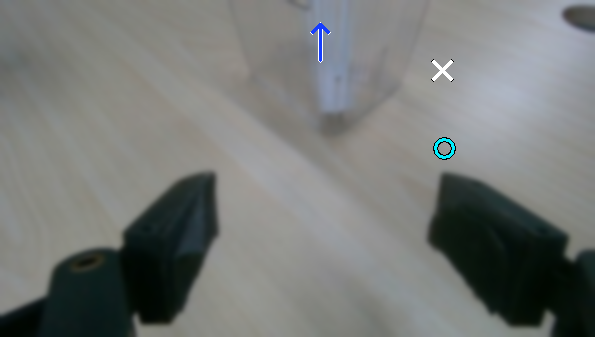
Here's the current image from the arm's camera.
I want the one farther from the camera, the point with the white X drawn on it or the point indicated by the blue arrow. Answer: The point with the white X drawn on it is further away.
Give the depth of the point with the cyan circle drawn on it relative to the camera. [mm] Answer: I'd estimate 201 mm.
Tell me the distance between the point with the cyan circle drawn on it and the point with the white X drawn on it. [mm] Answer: roughly 82 mm
